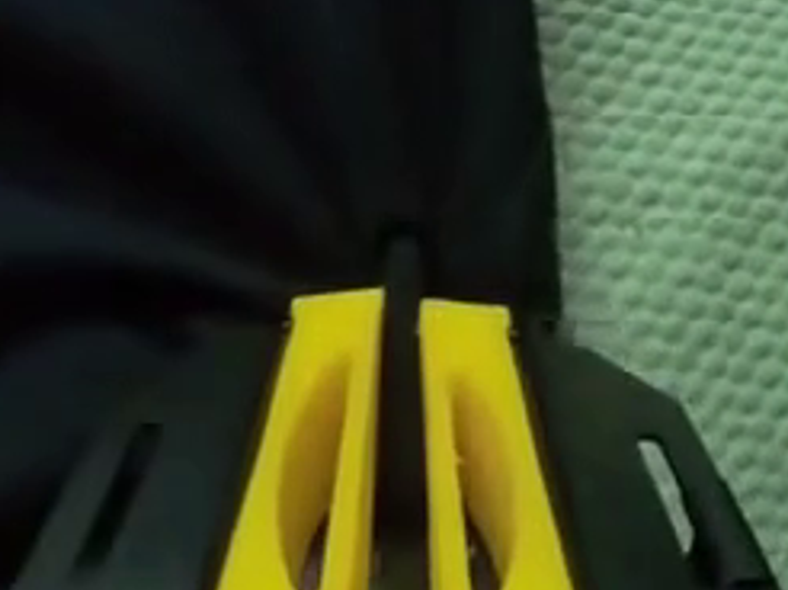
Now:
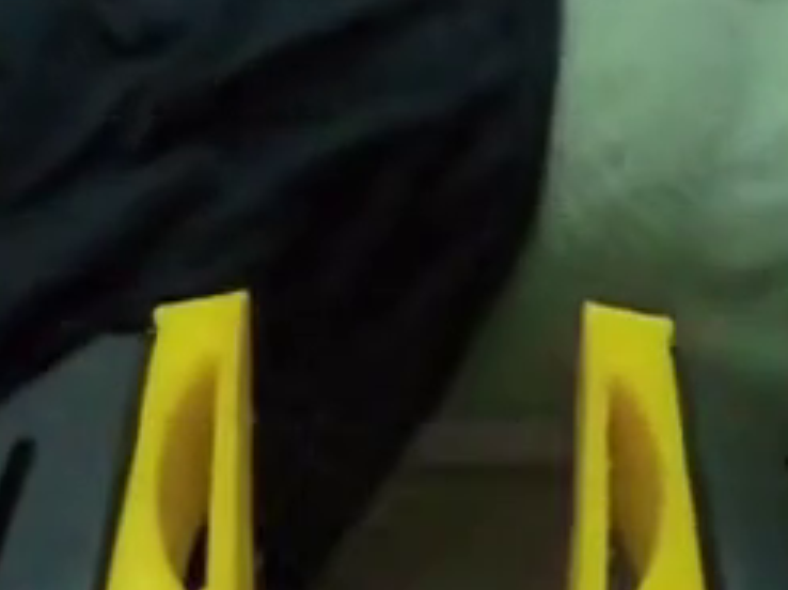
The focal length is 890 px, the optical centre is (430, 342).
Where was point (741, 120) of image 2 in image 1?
out of view
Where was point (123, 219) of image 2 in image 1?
out of view
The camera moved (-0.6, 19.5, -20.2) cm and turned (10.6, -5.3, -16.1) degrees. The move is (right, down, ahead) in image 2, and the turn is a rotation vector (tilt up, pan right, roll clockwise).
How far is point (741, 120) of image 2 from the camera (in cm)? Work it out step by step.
Same point in image 1: out of view, so can't triangulate
Depth by eye ≈ 37.2 cm
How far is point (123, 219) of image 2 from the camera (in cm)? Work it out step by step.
Same point in image 1: out of view, so can't triangulate
Depth by eye ≈ 34.4 cm
